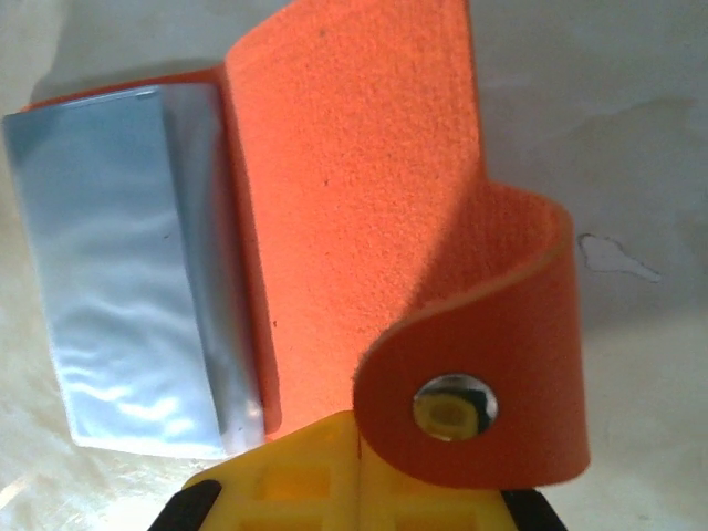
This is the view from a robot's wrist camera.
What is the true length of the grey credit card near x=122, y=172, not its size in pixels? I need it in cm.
Approx. 10 cm
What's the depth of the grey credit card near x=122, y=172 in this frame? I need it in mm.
Approx. 107 mm
